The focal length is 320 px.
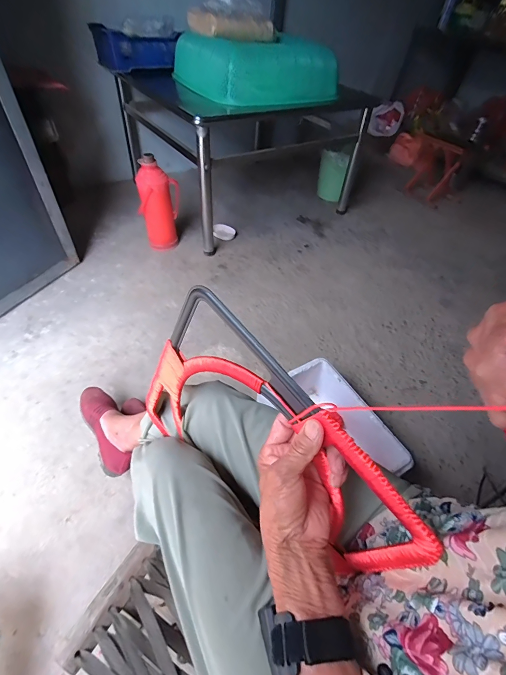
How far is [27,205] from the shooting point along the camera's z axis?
1.122 m

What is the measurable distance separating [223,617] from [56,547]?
1.892ft

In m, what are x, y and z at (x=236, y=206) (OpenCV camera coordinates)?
(-0.086, -0.692, 1.718)

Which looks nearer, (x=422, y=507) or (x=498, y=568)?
(x=498, y=568)

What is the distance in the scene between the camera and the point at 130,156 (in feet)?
6.332

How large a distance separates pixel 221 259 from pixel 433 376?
0.982 metres

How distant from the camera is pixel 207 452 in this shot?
469mm

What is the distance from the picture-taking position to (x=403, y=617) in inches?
10.09

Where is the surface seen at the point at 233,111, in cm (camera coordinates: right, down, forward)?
(-7.5, -85.8, 122.9)

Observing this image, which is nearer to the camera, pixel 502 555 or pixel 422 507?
pixel 502 555

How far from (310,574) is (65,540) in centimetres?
67.6

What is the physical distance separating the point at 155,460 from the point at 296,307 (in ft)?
3.177

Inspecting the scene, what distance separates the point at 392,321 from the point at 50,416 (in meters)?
1.195

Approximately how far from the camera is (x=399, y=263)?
61.86 inches

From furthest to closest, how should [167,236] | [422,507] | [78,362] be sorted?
1. [167,236]
2. [78,362]
3. [422,507]

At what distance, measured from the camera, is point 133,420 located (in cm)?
71.1

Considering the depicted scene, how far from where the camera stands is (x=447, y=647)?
0.214 m

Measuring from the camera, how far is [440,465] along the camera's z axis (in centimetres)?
89.1

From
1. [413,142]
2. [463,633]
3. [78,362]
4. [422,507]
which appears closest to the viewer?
[463,633]

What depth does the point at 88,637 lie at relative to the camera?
0.415 m

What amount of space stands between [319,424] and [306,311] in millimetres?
1012

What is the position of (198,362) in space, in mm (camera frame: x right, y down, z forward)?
(-64, 30, 383)

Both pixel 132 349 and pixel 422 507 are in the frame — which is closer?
pixel 422 507
